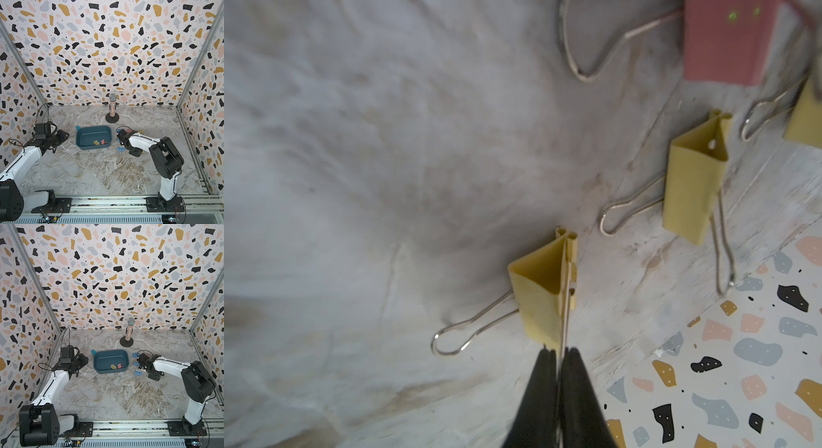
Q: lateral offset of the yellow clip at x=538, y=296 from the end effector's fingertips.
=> Left 0.3 inches
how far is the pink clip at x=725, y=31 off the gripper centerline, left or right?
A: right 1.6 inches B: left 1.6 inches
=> A
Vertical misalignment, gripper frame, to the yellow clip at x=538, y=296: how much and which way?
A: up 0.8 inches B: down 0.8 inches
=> A
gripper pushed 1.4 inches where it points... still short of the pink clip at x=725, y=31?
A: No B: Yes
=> A
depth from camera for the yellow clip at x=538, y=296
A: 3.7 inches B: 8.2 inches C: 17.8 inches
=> A
